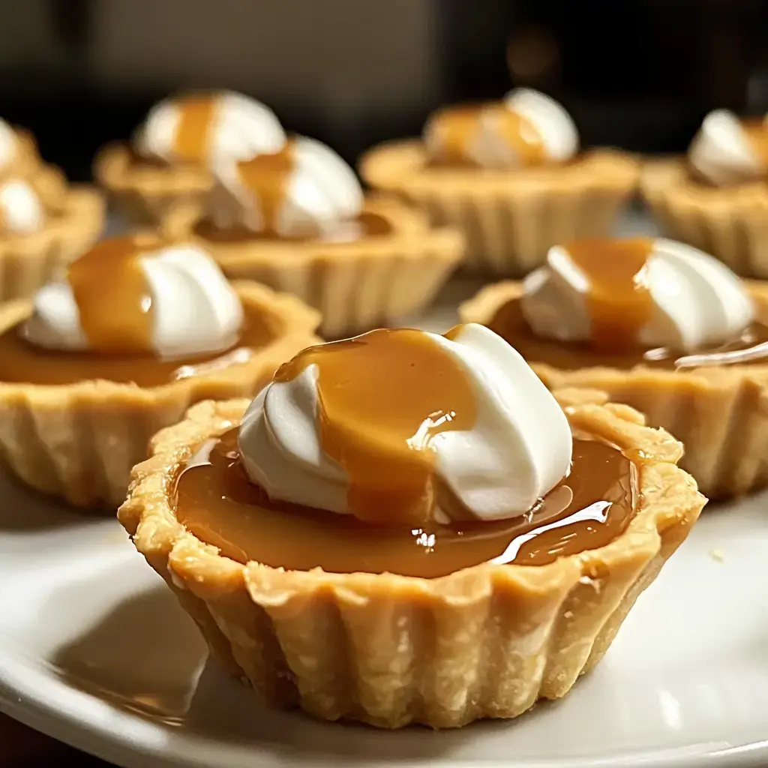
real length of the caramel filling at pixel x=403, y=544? 0.060m
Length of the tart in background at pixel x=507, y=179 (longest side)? 0.068m
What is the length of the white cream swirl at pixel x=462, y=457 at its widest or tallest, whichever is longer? 0.044m
